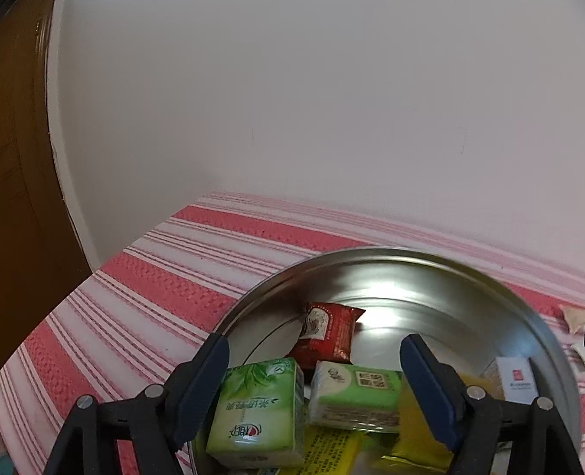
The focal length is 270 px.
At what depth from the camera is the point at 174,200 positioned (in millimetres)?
632

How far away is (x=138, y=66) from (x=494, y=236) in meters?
0.842

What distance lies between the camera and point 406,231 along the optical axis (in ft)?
1.266

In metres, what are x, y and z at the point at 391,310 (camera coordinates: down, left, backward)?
(0.065, -0.089, -0.223)

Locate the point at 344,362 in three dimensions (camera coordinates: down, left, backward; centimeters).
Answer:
(8.7, -3.6, -16.9)

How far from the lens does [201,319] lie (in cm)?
25.2

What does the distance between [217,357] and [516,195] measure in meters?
0.459

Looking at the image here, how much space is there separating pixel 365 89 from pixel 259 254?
0.288 metres

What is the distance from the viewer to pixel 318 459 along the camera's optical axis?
0.112 metres

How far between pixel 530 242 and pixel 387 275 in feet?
1.141

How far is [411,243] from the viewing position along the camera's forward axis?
1.169ft

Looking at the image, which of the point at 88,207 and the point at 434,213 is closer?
the point at 434,213

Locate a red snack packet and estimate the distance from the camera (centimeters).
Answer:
(328, 331), 18.6 centimeters

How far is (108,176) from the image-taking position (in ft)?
2.357

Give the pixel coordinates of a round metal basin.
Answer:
[540,327]

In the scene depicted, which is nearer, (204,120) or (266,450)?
(266,450)

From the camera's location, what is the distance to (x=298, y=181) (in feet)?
1.562

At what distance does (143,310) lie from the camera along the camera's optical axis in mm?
262

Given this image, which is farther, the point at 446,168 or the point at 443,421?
the point at 446,168

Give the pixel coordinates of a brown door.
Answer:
(3,184)
